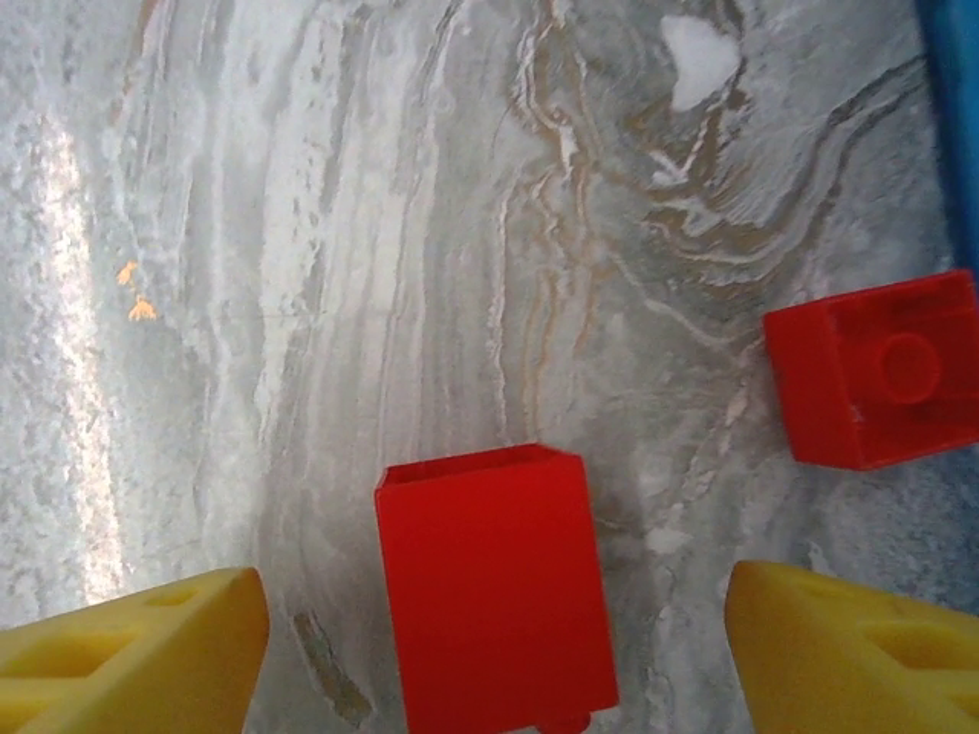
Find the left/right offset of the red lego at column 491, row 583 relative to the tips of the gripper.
left: 0.001 metres

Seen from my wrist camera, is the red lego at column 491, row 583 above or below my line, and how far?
up: 0.005 metres

